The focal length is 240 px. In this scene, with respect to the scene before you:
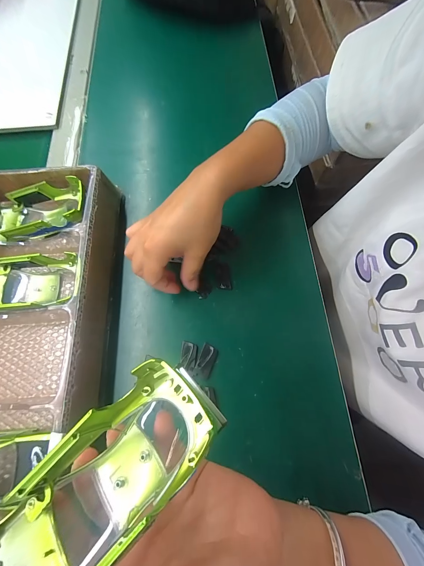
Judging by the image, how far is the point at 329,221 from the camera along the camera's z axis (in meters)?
0.290

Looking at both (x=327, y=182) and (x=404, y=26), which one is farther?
(x=327, y=182)

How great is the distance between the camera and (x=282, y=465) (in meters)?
0.226

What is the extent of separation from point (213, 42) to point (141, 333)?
0.561 metres

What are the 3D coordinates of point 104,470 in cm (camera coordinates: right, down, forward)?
(-6.1, 10.7, 14.5)

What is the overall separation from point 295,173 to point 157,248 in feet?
0.596

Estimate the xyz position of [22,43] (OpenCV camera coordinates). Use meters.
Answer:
(-0.389, -0.497, 0.507)

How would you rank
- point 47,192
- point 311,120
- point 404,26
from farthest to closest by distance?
point 47,192 > point 311,120 > point 404,26

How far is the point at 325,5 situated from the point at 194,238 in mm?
457

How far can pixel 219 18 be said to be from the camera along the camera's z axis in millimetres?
414

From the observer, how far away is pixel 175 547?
0.449 feet

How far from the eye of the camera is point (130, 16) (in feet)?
1.433

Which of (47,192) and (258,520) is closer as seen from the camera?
(258,520)

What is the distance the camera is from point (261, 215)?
0.977 feet

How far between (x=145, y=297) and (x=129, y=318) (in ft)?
0.092

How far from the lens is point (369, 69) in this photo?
19.4 cm

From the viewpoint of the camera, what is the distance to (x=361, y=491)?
213mm

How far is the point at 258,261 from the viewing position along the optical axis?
297mm

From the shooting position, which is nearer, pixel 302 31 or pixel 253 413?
pixel 253 413

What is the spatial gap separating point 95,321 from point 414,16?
35.8 cm

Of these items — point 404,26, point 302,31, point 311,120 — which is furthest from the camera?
point 302,31

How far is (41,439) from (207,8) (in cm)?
64.7

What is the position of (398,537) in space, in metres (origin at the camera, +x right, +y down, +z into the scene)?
(0.140, 0.189, 0.179)
